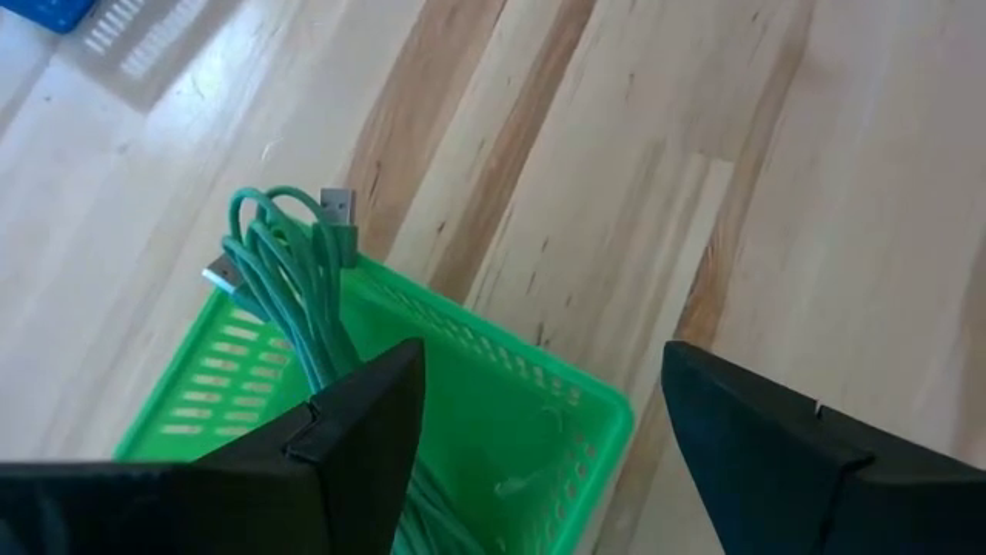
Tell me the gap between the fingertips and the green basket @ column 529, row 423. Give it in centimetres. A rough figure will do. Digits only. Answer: 10
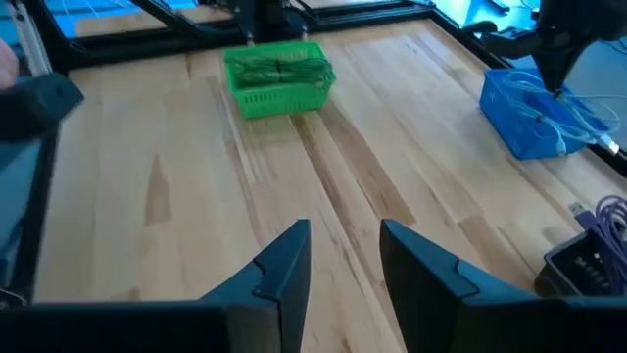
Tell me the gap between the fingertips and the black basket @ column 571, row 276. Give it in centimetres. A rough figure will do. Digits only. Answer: 31
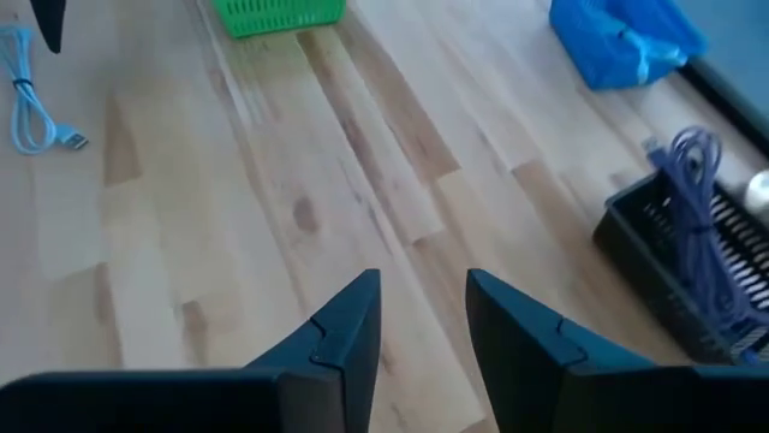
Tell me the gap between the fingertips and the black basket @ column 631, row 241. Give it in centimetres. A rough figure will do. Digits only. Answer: 27
